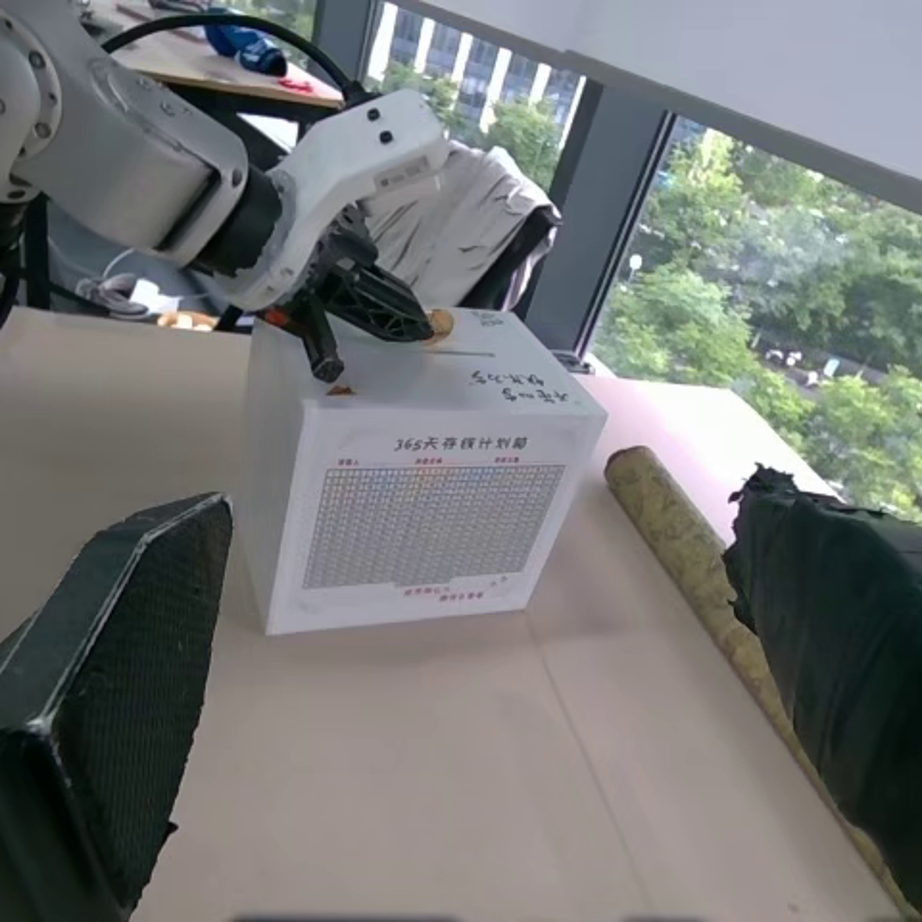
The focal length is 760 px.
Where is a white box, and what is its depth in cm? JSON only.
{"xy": [408, 498], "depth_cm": 36.8}
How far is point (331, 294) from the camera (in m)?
0.348
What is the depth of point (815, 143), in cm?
55.3
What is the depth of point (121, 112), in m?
0.260
